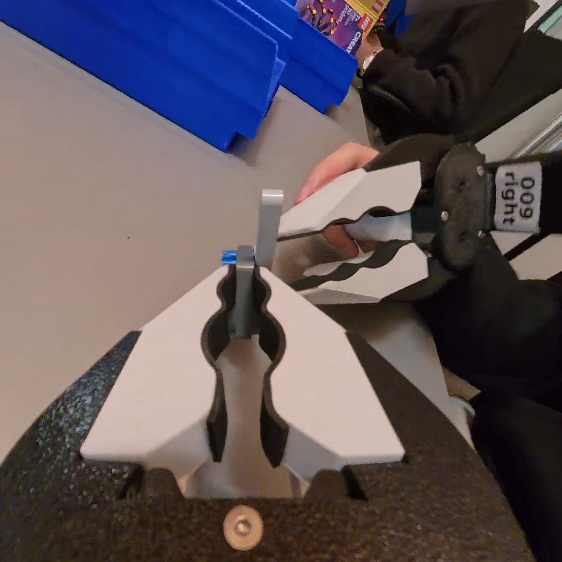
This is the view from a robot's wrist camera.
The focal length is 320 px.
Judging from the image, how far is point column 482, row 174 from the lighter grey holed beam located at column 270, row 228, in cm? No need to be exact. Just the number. 16
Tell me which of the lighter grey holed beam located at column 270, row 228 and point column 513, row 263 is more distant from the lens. point column 513, row 263
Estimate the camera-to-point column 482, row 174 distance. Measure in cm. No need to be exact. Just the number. 22
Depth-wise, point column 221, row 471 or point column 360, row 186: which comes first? point column 221, row 471
